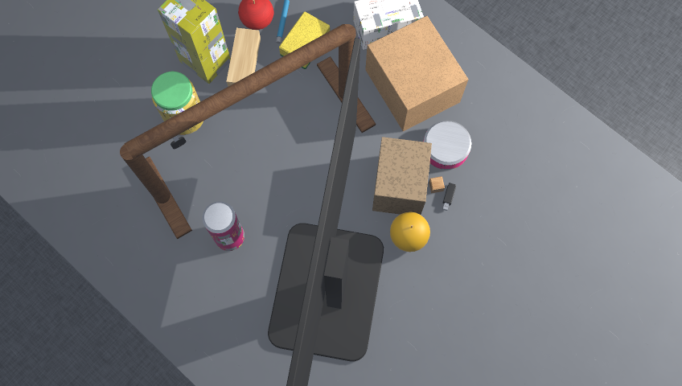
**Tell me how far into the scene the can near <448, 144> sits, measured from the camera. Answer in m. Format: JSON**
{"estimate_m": 1.4}

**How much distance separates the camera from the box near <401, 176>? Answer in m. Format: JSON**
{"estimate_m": 1.3}

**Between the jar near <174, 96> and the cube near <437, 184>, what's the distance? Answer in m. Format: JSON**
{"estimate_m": 0.5}

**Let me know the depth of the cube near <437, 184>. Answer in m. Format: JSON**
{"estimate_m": 1.4}

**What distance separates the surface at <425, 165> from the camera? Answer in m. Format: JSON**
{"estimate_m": 1.3}

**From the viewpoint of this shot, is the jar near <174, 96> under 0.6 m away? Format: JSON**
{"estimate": false}

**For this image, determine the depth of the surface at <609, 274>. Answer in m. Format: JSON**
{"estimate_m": 1.3}

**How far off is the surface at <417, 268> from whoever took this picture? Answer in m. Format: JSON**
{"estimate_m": 1.3}

